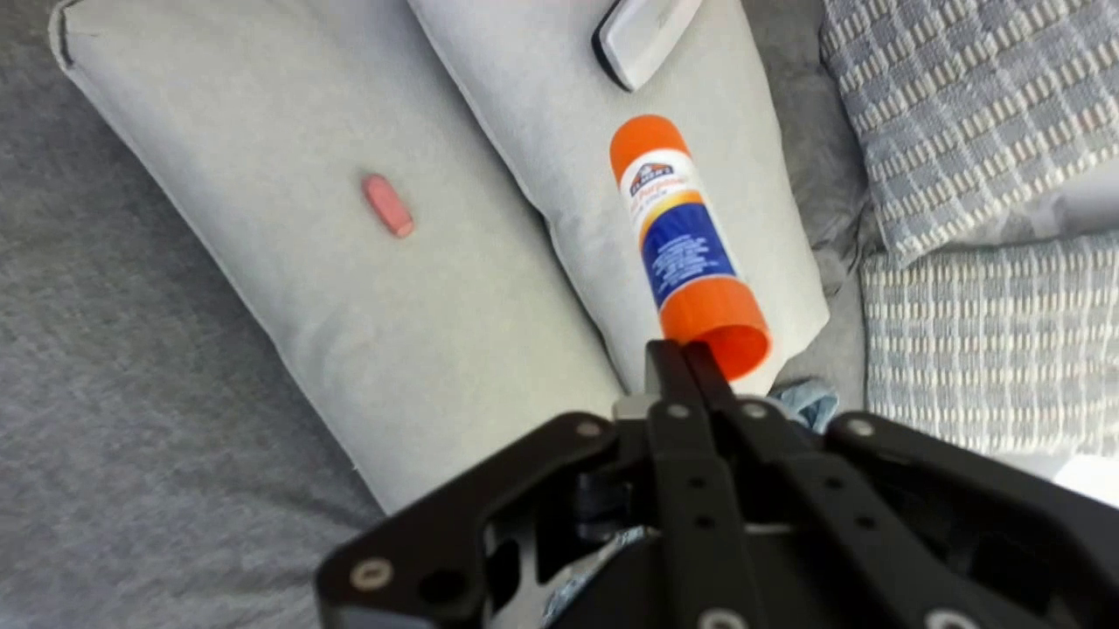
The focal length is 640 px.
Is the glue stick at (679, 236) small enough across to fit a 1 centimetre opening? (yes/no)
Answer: No
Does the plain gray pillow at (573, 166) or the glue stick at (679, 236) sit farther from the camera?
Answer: The plain gray pillow
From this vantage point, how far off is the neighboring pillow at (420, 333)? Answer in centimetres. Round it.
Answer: 62 centimetres
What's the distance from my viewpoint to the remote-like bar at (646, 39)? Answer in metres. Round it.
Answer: 0.54 metres
